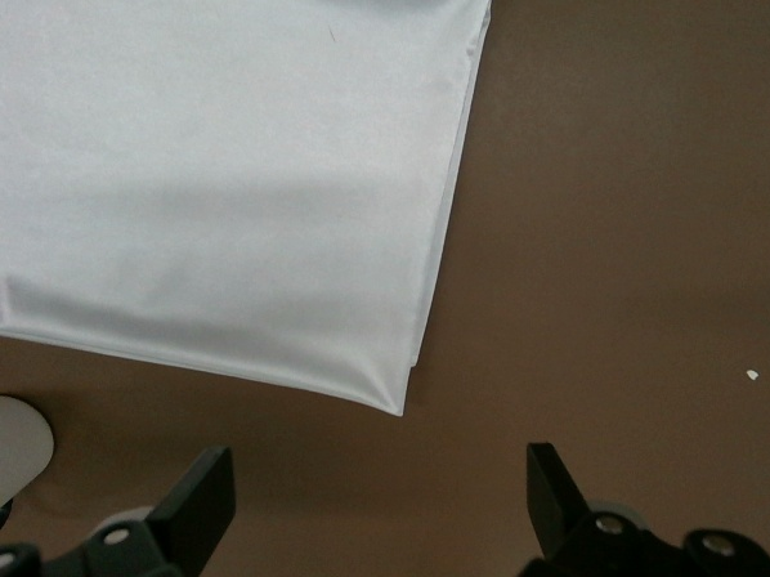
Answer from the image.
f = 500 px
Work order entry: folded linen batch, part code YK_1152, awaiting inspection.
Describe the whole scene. A folded piece of fabric lies on a plain brown surface, with one corner pointing toward the bottom of the view. Black gripper fingers reach in from the bottom left and bottom right, and a rounded pale object is partly visible at the left edge. A tiny pale speck sits by itself on the right.
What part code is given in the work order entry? YK_1152
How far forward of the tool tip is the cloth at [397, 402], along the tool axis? 25.3 centimetres
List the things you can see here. Folded cloth, brown surface, black gripper fingers, small speck, rounded pale object
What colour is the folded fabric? White
